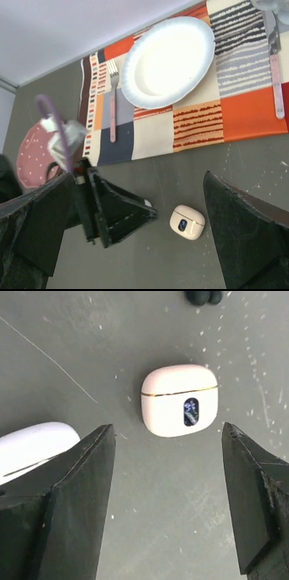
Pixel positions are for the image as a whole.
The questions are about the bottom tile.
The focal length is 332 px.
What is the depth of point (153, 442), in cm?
22.6
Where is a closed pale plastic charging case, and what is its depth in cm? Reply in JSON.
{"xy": [179, 401], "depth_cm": 20.3}
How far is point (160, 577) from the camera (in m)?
0.243
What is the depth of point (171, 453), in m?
0.234
